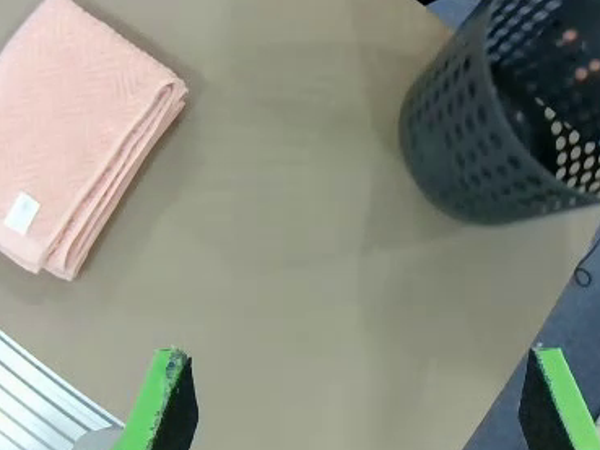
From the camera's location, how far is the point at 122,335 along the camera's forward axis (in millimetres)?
621

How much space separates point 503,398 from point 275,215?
51.04 inches

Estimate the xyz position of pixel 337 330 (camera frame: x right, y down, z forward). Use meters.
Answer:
(0.041, 0.118, 0.649)

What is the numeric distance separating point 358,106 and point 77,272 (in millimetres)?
360

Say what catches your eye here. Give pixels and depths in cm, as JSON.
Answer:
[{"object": "basket", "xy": [542, 103], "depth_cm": 65.6}, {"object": "towel", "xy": [60, 130], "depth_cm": 56.3}]

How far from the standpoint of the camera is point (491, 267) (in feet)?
2.206

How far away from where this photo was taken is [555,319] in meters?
1.625

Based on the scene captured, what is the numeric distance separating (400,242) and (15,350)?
538 mm

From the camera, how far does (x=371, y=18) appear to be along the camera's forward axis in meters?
0.665

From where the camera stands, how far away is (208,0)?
0.642 meters

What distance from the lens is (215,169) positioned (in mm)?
638

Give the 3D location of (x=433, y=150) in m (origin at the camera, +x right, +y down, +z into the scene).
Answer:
(0.133, -0.075, 0.575)

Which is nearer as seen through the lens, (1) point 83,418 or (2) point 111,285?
(2) point 111,285

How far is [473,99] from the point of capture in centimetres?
45.9

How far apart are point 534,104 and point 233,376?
476mm

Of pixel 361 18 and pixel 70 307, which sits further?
pixel 361 18

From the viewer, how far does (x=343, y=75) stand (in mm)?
658
